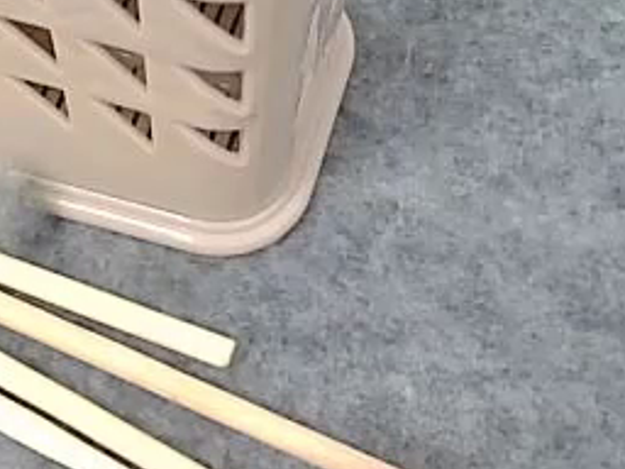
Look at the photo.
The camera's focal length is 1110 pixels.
(1) So how far is the surface at 496,401 from the surface at 313,108 (centimeters)?
Solution: 6.5 cm
(2) What depth would a depth sensor at the camera report for the surface at 316,145 (centimeters)?
Solution: 21.8 cm
(3) So is the surface at 313,108 further from the camera than 10 cm, would you say? Answer yes or no.
Solution: yes
(4) Has the surface at 125,74 got more than 31 cm of space between it and the camera? Answer yes or no.
Solution: no
